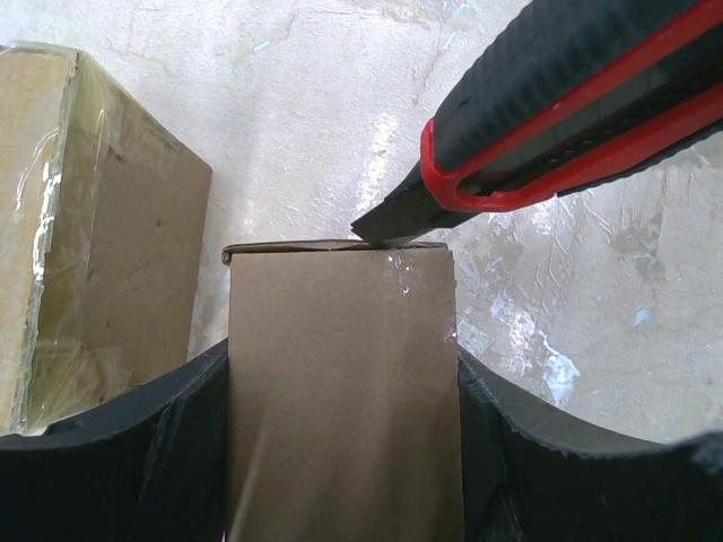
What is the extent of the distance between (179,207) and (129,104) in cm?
5.4

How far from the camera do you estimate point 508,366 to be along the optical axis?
0.21 meters

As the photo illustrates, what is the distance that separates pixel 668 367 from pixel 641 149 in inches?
7.31

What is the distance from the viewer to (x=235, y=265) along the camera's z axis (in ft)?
0.38

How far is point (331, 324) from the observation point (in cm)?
11.3

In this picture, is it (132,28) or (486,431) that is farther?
(132,28)

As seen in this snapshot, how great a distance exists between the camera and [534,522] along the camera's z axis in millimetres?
66

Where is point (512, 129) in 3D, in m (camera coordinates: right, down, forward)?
(0.020, -0.020, 0.061)

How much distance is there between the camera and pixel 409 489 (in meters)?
0.11

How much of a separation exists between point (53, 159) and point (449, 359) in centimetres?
12.4

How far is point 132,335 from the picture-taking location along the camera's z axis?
170 millimetres

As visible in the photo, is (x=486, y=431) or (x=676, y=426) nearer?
(x=486, y=431)

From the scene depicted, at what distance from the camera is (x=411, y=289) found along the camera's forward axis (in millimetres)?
114

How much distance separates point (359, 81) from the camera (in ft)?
0.75

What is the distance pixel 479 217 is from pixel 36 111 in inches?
6.96

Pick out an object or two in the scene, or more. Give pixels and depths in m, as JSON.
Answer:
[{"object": "small cardboard box", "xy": [340, 385], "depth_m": 0.111}]

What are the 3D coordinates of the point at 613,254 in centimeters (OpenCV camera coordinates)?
(11.8, -1.0, 21.1)

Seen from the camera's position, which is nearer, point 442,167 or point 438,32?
point 442,167
